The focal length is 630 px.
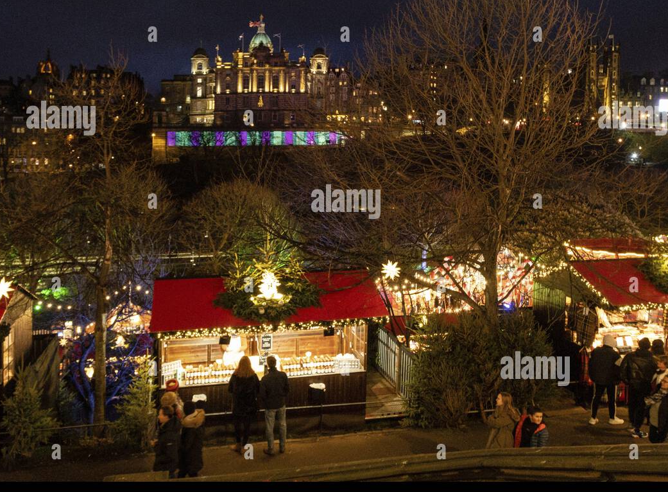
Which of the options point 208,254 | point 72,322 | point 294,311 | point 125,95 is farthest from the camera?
point 208,254

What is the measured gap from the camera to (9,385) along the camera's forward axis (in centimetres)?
983

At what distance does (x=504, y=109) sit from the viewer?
1182 cm

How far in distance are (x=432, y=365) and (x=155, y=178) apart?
1041 inches

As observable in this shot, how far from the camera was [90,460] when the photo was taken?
8601 mm

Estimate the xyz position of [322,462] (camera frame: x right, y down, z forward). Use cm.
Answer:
(-15, 287, 840)

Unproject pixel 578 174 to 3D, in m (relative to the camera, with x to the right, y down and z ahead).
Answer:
(4.75, -1.39, 12.04)

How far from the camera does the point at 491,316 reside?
10.4m

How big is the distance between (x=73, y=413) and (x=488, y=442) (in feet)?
30.8

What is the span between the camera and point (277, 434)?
31.7ft

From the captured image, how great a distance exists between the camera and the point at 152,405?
9.35 metres

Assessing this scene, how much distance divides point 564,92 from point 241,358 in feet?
24.4

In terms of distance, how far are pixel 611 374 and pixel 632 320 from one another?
352 cm

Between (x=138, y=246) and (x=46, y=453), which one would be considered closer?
(x=46, y=453)

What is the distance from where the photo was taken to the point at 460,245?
11811 millimetres

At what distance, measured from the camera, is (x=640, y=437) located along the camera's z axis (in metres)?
8.76

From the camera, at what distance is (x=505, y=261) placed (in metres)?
15.4

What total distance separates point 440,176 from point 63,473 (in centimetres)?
797

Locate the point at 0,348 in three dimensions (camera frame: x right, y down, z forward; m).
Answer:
(-5.12, 1.57, 9.75)

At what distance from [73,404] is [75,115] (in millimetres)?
6673

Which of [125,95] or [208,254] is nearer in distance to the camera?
[125,95]

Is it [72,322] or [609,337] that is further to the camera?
[72,322]

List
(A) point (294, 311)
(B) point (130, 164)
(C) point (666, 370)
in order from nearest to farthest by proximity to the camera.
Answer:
(C) point (666, 370) < (A) point (294, 311) < (B) point (130, 164)
